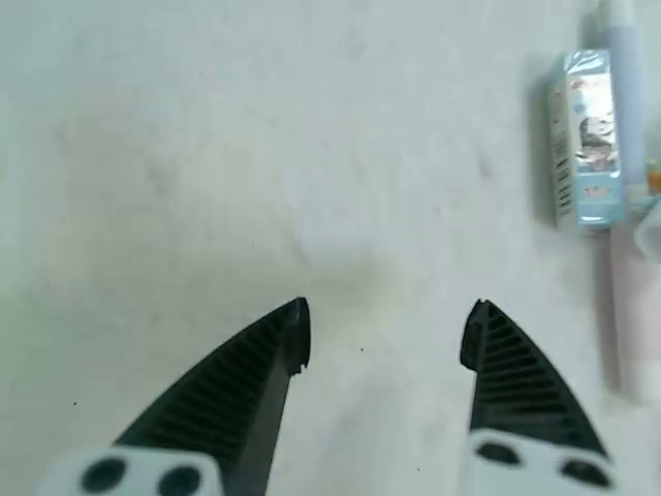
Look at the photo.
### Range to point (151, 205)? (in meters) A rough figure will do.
0.19 m or so.

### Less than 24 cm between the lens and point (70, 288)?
yes

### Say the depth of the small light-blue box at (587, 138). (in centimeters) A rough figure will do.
Looks like 17 cm.

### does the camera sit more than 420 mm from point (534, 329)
no

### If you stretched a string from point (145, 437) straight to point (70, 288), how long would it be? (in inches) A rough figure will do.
approx 5 in

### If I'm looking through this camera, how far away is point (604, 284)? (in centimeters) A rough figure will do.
It's roughly 17 cm from the lens.

